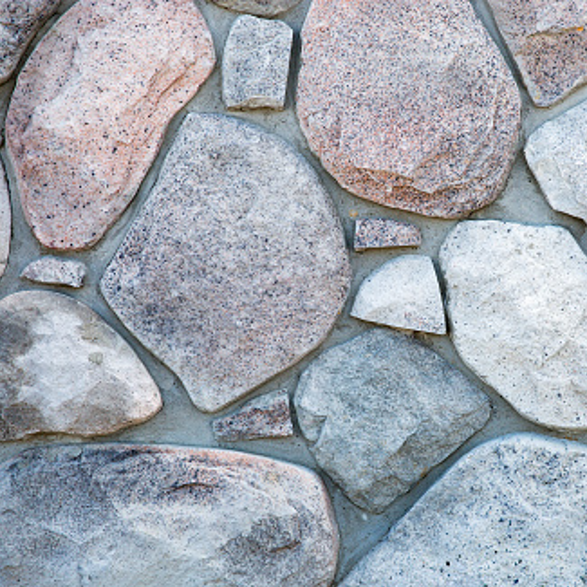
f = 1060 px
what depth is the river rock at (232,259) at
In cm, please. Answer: Approximately 110.0 cm
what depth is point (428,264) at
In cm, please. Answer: Approximately 111.3 cm
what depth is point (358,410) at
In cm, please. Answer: Approximately 112.2 cm
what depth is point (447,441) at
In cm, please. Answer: Approximately 113.5 cm
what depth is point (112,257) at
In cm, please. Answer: Approximately 111.2 cm
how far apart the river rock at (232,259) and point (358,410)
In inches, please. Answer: Approximately 8.2 in
